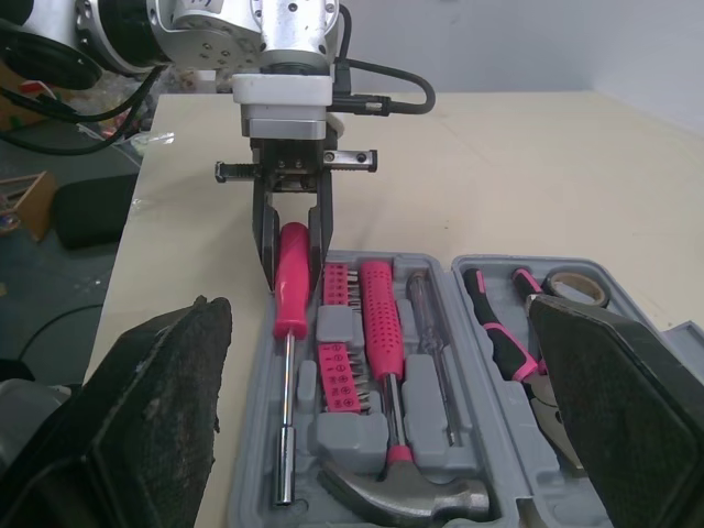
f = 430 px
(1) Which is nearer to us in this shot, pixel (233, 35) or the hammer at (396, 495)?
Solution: the hammer at (396, 495)
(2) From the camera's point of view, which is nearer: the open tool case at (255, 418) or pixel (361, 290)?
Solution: the open tool case at (255, 418)
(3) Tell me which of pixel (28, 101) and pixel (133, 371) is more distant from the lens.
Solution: pixel (28, 101)
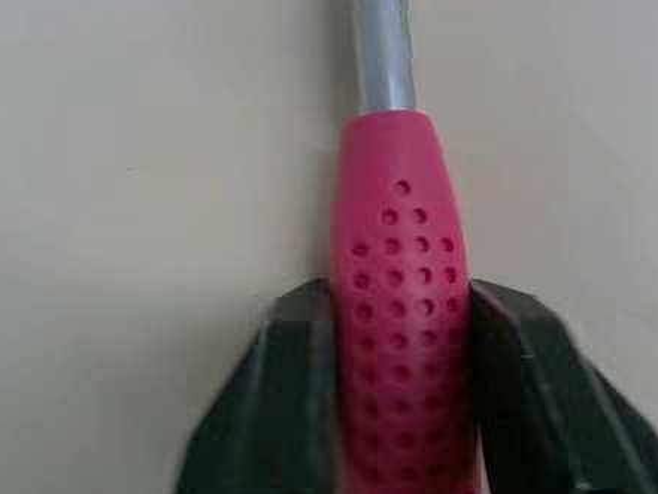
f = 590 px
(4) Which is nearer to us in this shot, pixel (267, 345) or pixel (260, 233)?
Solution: pixel (267, 345)
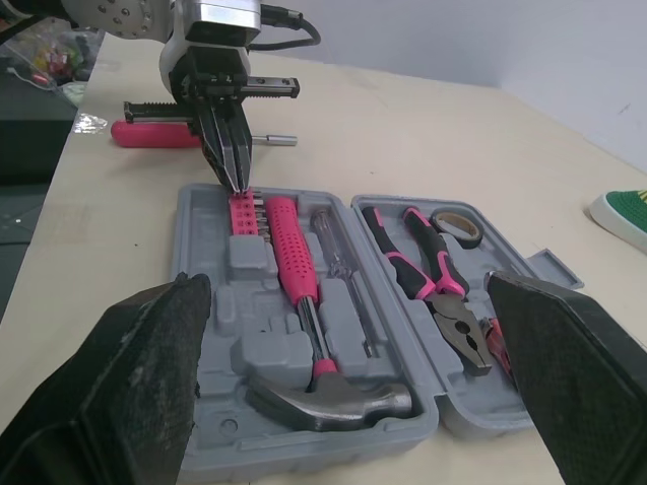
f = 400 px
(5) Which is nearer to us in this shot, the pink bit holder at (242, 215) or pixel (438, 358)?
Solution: pixel (438, 358)
